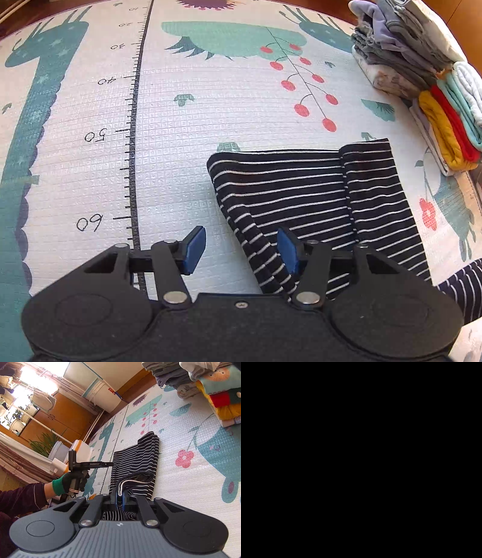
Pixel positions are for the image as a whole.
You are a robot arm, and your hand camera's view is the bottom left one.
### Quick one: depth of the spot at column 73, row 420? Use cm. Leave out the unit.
165.5

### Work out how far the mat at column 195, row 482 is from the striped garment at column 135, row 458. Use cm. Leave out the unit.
24.9

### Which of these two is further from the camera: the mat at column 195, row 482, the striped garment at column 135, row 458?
striped garment

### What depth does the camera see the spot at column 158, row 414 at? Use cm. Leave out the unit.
46.3

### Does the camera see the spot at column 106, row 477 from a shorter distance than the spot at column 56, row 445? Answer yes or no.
yes

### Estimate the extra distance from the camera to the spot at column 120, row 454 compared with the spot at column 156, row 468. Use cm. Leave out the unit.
17.7

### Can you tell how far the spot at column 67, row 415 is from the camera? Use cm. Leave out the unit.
159.9

